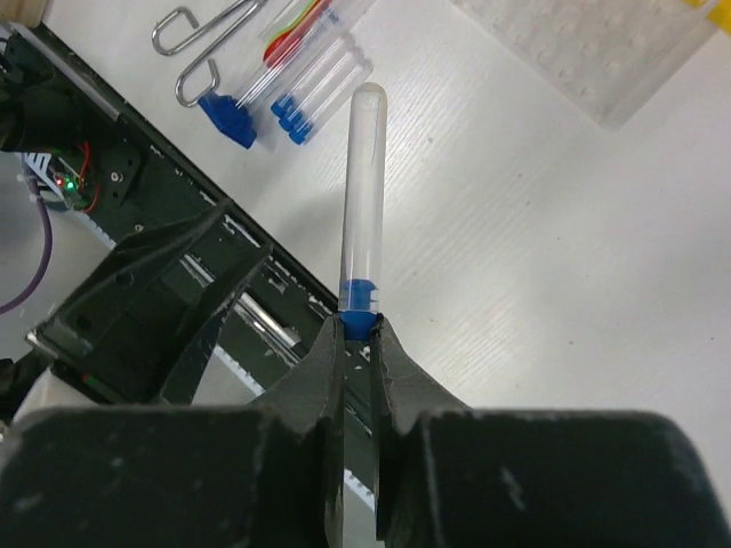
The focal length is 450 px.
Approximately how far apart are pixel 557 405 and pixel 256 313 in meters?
0.27

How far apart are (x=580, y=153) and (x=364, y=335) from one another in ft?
0.80

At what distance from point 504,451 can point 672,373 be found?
35.0cm

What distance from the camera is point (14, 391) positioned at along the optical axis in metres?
0.25

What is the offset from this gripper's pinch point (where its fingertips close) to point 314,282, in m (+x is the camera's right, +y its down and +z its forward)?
(-0.043, -0.011, 0.247)

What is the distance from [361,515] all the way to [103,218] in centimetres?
39.8

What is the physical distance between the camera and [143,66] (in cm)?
40.8

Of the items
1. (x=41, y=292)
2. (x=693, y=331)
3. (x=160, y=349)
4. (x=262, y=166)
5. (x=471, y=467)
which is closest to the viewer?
(x=471, y=467)

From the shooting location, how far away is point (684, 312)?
0.30m

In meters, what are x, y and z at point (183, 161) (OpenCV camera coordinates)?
(-0.171, -0.107, 0.417)

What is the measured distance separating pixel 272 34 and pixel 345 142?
106 mm

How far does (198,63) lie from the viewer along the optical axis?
0.39 meters

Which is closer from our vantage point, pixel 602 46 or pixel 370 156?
pixel 370 156

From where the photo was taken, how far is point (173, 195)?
1.395ft

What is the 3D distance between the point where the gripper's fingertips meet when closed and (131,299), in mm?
157

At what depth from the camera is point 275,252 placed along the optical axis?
0.40 meters

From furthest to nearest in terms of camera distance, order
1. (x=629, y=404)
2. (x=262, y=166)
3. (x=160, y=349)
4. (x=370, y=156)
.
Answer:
(x=262, y=166), (x=629, y=404), (x=160, y=349), (x=370, y=156)

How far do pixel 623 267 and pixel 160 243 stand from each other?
0.30m

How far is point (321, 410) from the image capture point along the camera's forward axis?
74 millimetres

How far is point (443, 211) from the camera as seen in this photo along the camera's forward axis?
1.120 feet

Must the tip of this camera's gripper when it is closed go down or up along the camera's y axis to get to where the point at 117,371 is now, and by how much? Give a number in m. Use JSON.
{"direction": "down", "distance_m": 0.034}

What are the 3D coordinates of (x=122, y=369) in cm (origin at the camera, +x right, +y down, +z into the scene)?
(-13.0, 5.1, 23.8)

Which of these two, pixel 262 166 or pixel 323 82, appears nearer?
pixel 323 82

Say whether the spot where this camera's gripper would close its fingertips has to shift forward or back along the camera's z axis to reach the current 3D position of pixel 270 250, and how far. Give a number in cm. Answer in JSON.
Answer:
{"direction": "forward", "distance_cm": 14.7}

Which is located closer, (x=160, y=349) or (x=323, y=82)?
(x=160, y=349)

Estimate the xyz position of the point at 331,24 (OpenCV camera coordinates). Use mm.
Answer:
(-26, -191, 338)

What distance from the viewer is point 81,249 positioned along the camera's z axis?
0.49 meters
